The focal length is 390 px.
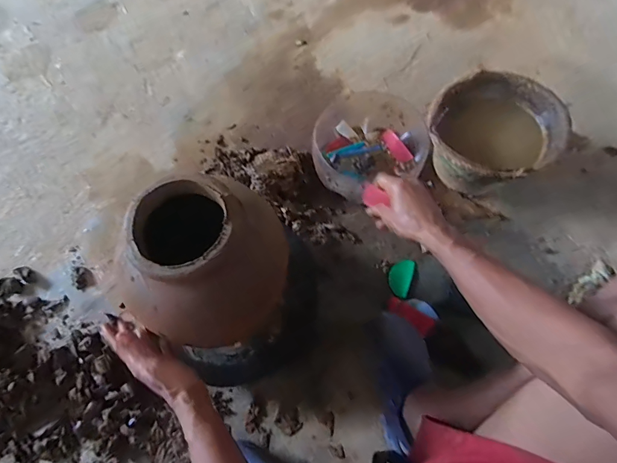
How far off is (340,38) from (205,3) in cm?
42.6

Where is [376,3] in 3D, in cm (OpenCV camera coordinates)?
(19.8, -67.7, 118.3)

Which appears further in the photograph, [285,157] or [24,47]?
[24,47]

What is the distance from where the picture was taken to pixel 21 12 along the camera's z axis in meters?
1.156

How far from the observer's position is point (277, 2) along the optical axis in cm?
117.6

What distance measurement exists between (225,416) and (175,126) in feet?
2.310

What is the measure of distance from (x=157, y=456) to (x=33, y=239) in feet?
1.876

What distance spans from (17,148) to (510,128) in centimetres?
119.9

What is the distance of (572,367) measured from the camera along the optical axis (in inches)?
16.34

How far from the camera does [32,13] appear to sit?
1.156m

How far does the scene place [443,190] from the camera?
92.2 cm

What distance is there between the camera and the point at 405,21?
1.150 metres

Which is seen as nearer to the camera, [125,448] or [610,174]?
[125,448]

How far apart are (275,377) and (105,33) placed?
3.545 feet

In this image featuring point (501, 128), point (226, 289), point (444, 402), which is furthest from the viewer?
point (501, 128)

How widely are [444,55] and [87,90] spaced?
996 millimetres

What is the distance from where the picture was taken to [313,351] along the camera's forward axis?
0.769 meters

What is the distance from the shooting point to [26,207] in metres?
0.902

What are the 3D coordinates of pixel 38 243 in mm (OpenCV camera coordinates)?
(-638, 29, 872)

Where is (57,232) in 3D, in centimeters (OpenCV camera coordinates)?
(-60.2, 0.2, 88.7)

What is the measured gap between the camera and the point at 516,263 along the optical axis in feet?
2.801

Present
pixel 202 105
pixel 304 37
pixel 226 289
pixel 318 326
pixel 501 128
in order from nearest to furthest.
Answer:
pixel 226 289 < pixel 318 326 < pixel 501 128 < pixel 202 105 < pixel 304 37

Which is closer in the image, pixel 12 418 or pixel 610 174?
pixel 12 418
